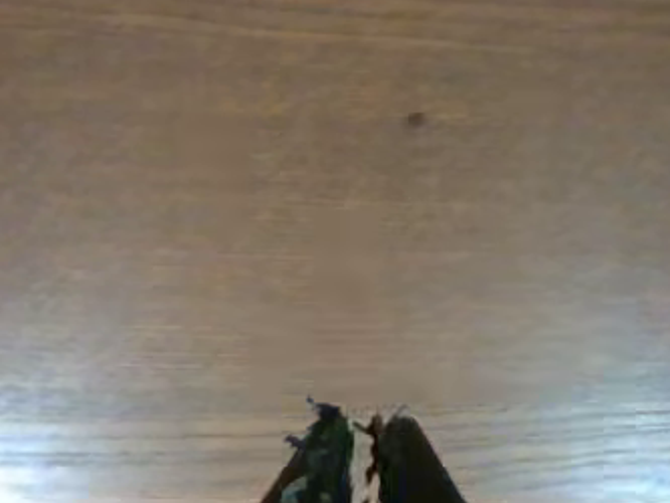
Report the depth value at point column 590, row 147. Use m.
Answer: 0.218 m
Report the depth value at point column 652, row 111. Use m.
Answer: 0.213 m
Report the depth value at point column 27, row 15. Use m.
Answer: 0.216 m
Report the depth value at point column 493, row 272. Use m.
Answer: 0.234 m
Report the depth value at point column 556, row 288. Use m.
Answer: 0.235 m
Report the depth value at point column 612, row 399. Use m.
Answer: 0.247 m
